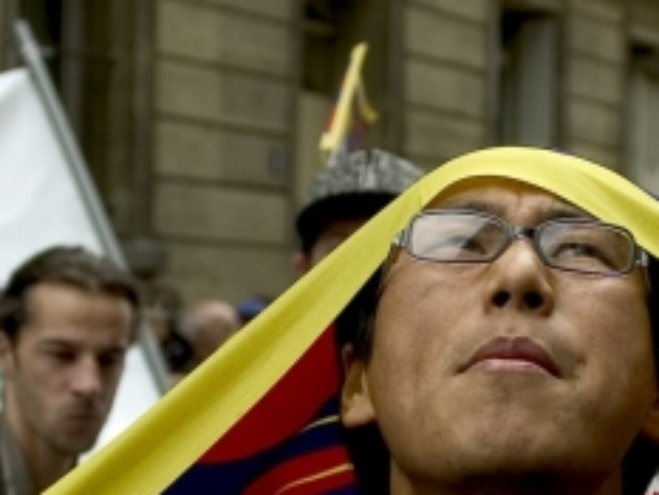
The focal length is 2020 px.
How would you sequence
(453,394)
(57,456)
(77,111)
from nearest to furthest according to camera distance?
(453,394)
(57,456)
(77,111)

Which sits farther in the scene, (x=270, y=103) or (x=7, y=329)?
(x=270, y=103)

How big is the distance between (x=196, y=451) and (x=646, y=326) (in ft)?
1.53

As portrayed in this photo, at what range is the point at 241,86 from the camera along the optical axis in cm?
1255

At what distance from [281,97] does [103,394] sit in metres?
9.02

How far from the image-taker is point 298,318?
2.05 meters

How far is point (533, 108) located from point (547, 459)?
1440 centimetres

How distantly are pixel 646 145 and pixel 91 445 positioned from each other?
47.9 feet

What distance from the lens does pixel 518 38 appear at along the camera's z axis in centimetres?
1621

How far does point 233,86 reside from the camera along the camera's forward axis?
491 inches

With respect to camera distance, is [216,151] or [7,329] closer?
[7,329]

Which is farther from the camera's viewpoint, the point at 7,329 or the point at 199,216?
the point at 199,216

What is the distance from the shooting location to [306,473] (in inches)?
102

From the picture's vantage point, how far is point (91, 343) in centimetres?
397

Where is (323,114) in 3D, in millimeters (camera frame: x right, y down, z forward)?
(-35, -889, 13636)

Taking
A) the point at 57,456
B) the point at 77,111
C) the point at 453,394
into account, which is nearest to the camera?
the point at 453,394

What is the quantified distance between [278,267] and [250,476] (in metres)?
10.4

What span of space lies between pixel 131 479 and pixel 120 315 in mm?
2082

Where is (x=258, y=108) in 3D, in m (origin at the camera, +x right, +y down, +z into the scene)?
(-0.44, -0.86, 12.69)

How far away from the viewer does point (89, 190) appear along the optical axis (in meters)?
5.82

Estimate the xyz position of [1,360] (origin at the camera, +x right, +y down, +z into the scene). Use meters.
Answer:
(-0.65, 0.23, 4.09)

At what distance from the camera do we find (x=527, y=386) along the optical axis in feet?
6.21

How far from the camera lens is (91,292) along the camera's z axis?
4.03 metres
